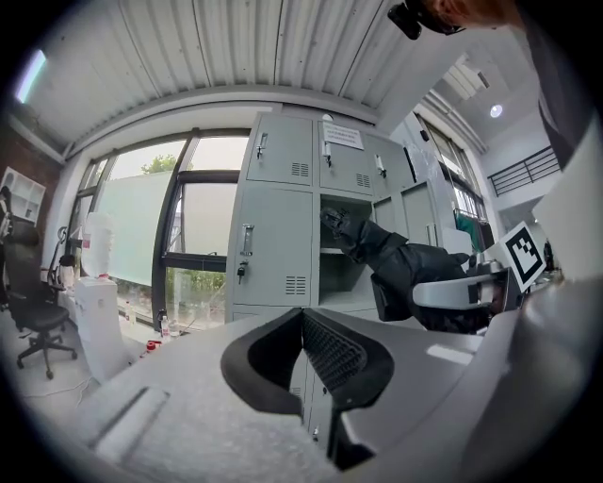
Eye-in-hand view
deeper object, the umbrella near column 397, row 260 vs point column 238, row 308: Point column 238, row 308
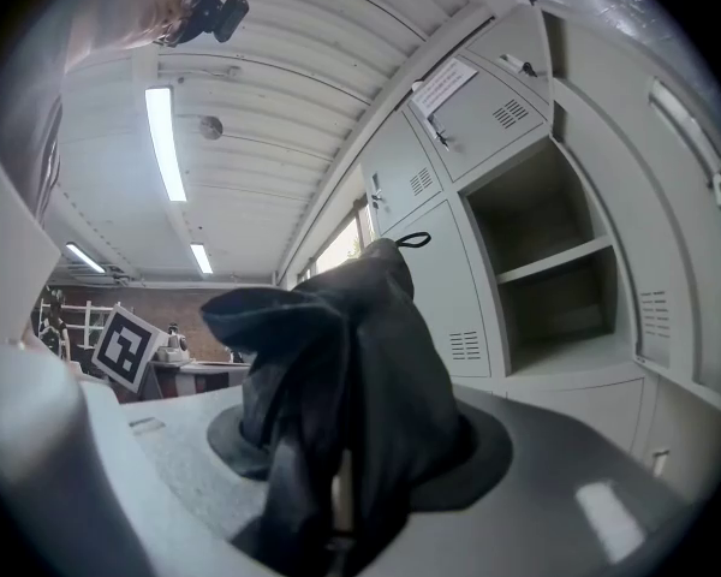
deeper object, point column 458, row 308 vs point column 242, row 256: Point column 242, row 256
